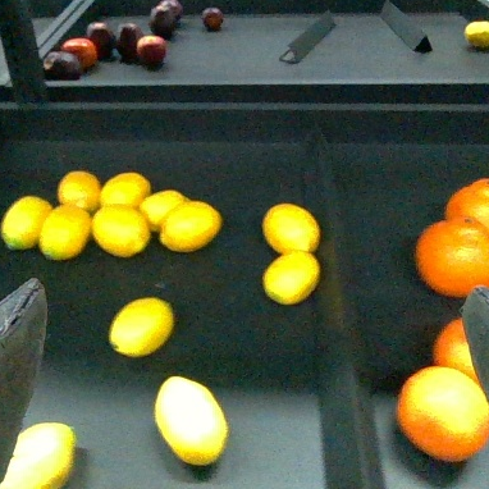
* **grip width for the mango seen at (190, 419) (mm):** 58
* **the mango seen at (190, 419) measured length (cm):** 8.4
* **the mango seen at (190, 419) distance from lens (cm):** 45.4
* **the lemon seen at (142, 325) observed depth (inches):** 22.1
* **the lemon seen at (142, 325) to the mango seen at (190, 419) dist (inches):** 5.3
